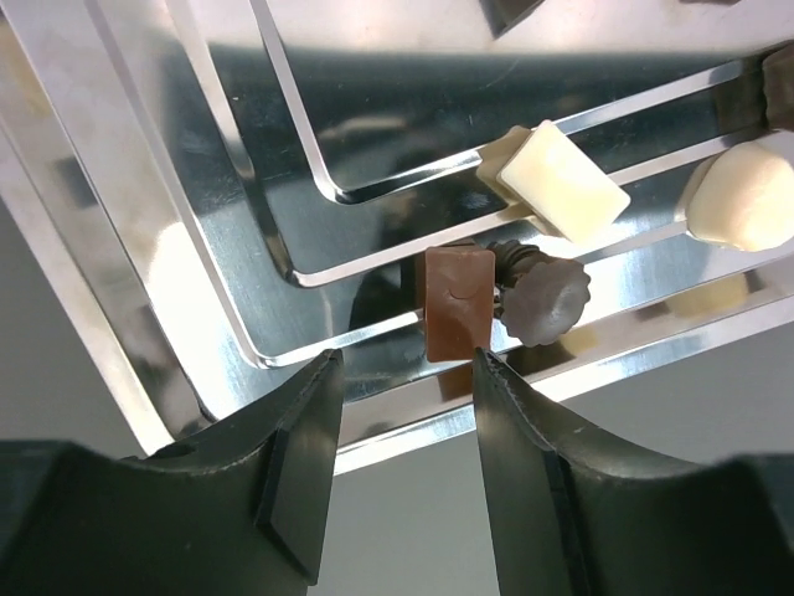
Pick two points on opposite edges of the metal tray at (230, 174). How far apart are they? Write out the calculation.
Real size ~ 20.7 cm
Edge pixels: (25, 234), (682, 234)
Apparent size = 682 - 25 = 657 px
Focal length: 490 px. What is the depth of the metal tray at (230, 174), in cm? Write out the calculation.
Depth = focal length * real size / apparent size = 490 * 20.7 / 657 = 15.4 cm
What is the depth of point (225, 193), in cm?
14.9
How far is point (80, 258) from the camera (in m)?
0.145
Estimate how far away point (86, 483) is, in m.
0.037
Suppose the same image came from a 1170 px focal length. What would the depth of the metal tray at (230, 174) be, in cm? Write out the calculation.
Depth = focal length * real size / apparent size = 1170 * 20.7 / 657 = 36.9 cm
